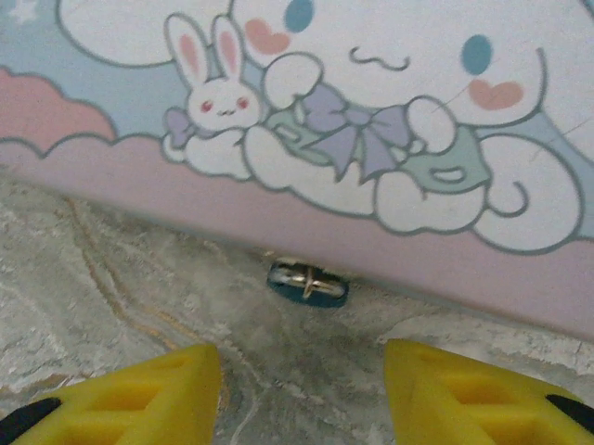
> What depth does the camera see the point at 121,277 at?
The distance between the lens and the point at 121,277 is 13.7 centimetres.
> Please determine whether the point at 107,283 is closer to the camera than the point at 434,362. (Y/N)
N
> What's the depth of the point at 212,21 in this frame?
The distance between the lens and the point at 212,21 is 7.1 centimetres.
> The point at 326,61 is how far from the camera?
The camera is separated from the point at 326,61 by 6.8 centimetres.
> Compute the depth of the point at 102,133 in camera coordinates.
The point at 102,133 sits 6.7 centimetres from the camera.
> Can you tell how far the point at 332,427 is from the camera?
Seen from the camera, the point at 332,427 lies at a depth of 12.5 centimetres.
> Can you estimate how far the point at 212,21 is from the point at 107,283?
The real-world distance between the point at 107,283 and the point at 212,21 is approximately 10.7 centimetres.
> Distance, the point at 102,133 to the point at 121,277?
The distance separating the point at 102,133 and the point at 121,277 is roughly 8.5 centimetres.
